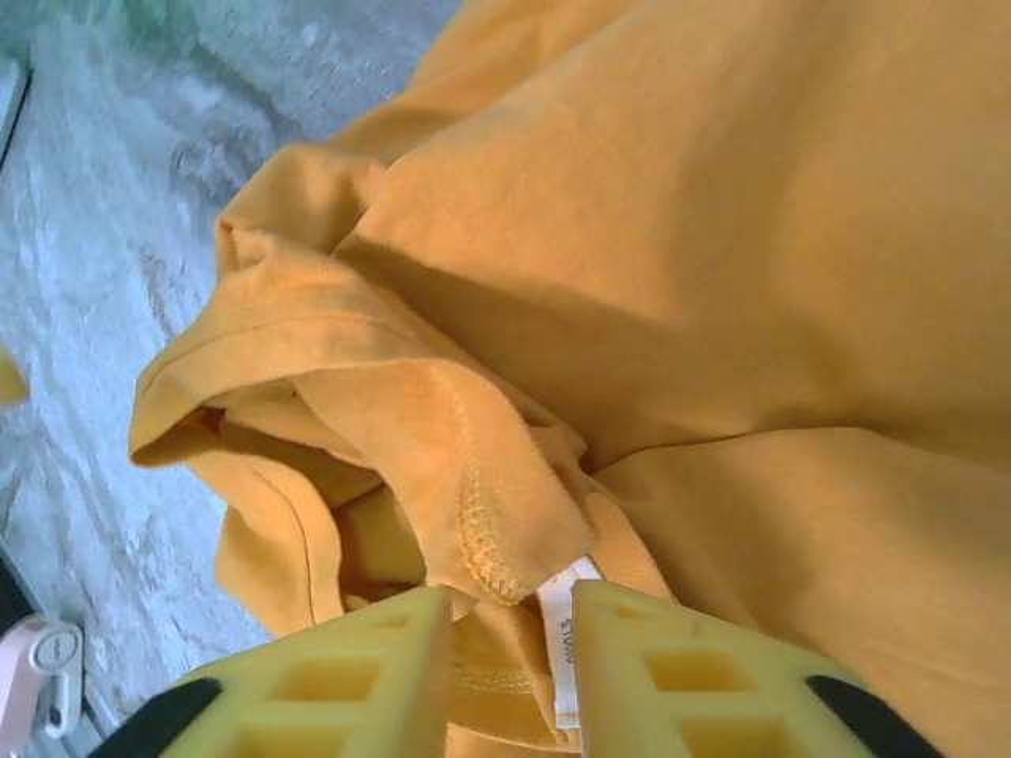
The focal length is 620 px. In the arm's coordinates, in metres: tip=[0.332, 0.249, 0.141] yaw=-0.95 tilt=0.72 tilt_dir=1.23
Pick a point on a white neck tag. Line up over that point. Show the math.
White neck tag: pixel (556, 591)
Spot straight below the gripper: (573, 583)
Offset right in the image ~ -0.007 m
Offset up in the image ~ -0.004 m
Image right, in the arm's axes = (cos(yaw), sin(yaw)) = (cos(-0.95), sin(-0.95)) = (0.582, -0.813)
Image up, in the arm's axes = (-sin(yaw), cos(yaw)) = (0.813, 0.582)
Move = offset right * image right + offset up * image up = -0.007 * (0.582, -0.813) + (-0.004) * (0.813, 0.582) = (-0.007, 0.003) m
Goal = tip + move = (0.332, 0.249) + (-0.007, 0.003) = (0.325, 0.252) m
Distance to move = sqrt((-0.007)**2 + 0.003**2) = 0.008 m
Already lined up (within 0.02 m)? 0.008 < 0.02, so yes
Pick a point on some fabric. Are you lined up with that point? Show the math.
Fabric: pixel (640, 296)
Spot straight below the gripper: (573, 583)
Offset right in the image ~ 0.007 m
Offset up in the image ~ 0.061 m
Image right, in the arm's axes = (cos(yaw), sin(yaw)) = (cos(-0.95), sin(-0.95)) = (0.582, -0.813)
Image up, in the arm's axes = (-sin(yaw), cos(yaw)) = (0.813, 0.582)
Move = offset right * image right + offset up * image up = 0.007 * (0.582, -0.813) + 0.061 * (0.813, 0.582) = (0.054, 0.030) m
Goal = tip + move = (0.332, 0.249) + (0.054, 0.030) = (0.386, 0.279) m
Distance to move = sqrt(0.054**2 + 0.030**2) = 0.062 m
Lined up (within 0.02 m)? 0.062 >= 0.02, so no
